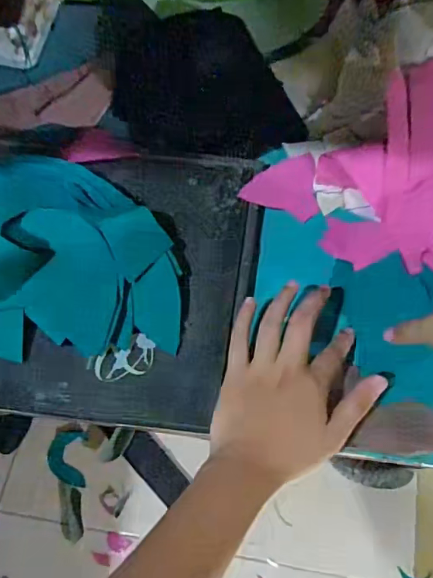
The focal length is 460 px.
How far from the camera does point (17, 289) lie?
35.0 cm

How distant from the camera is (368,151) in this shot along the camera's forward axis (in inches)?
16.68

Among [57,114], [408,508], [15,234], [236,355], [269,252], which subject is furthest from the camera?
[408,508]

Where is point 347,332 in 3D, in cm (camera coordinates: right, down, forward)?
(10.1, 3.4, 35.2)

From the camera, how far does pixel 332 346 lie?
1.101ft

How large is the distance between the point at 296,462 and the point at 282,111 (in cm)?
34.1

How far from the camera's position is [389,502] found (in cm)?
83.1

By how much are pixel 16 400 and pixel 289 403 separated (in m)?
0.199

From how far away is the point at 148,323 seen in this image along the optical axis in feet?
1.141

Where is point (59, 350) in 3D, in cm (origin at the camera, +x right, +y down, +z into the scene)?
(-11.6, 4.7, 33.9)

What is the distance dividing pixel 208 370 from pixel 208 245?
106 mm

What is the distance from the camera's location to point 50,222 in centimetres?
36.5

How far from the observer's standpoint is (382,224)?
16.03 inches

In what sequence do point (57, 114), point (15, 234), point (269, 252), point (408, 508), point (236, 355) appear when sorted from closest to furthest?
point (236, 355) → point (15, 234) → point (269, 252) → point (57, 114) → point (408, 508)

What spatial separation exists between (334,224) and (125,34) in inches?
11.66

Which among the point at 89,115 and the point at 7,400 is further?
the point at 89,115

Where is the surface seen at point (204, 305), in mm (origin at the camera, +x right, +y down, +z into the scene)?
(-9, 14, 359)

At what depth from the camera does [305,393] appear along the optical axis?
299 mm

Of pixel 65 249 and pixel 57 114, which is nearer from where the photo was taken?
pixel 65 249

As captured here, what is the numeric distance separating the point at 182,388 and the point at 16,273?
0.492ft

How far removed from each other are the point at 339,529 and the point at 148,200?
0.734 m

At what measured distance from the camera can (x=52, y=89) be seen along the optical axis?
1.588 ft
